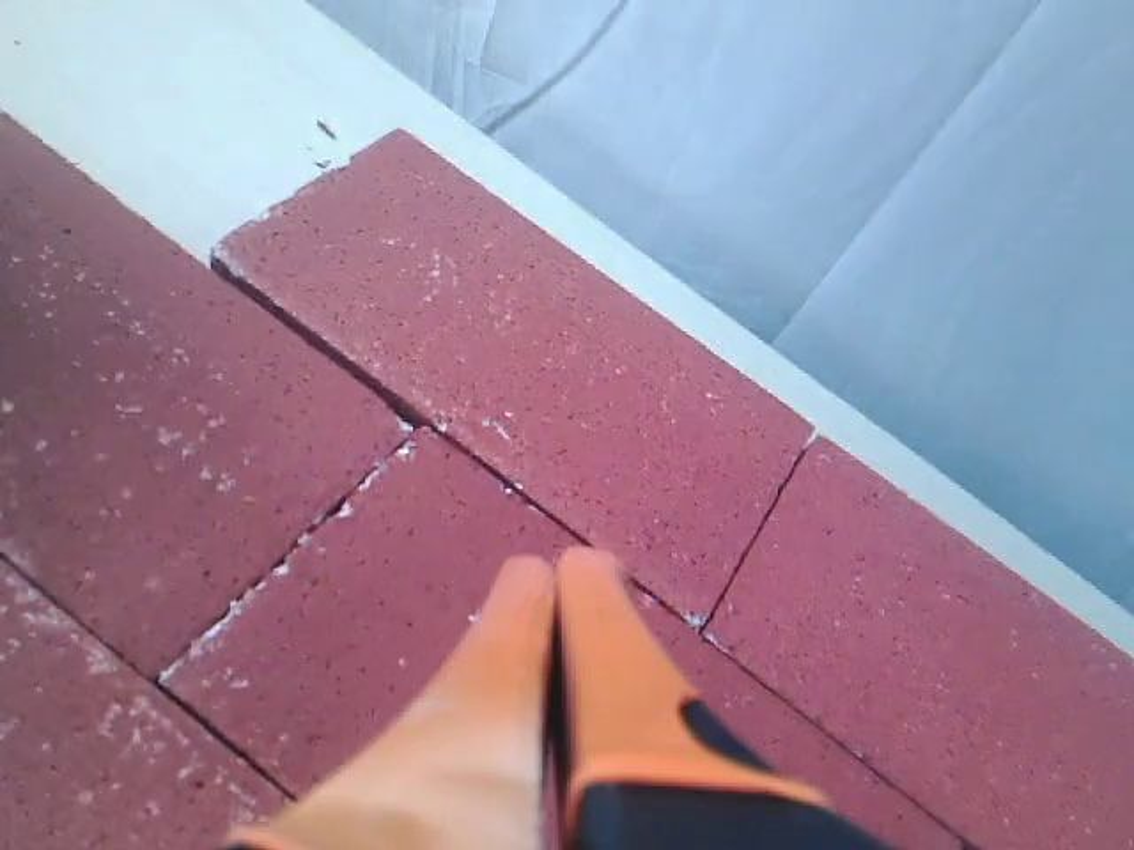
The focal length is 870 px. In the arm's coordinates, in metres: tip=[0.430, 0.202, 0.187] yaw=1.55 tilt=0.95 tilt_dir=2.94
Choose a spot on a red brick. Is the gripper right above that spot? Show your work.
Red brick: pixel (934, 663)
Spot straight below the gripper: (410, 795)
Offset right in the image ≈ 0.192 m
Offset up in the image ≈ 0.055 m
Image right, in the arm's axes = (cos(yaw), sin(yaw)) = (cos(1.55), sin(1.55)) = (0.021, 1.000)
Image up, in the arm's axes = (-sin(yaw), cos(yaw)) = (-1.000, 0.021)
Move = offset right × image right + offset up × image up = 0.192 × (0.021, 1.000) + 0.055 × (-1.000, 0.021) = (-0.051, 0.193) m
Target = tip + move = (0.430, 0.202) + (-0.051, 0.193) = (0.379, 0.395) m
Length of the move = √((-0.051)² + 0.193²) = 0.200 m
Lined up (within 0.02 m)? 0.200 ≥ 0.02, so no
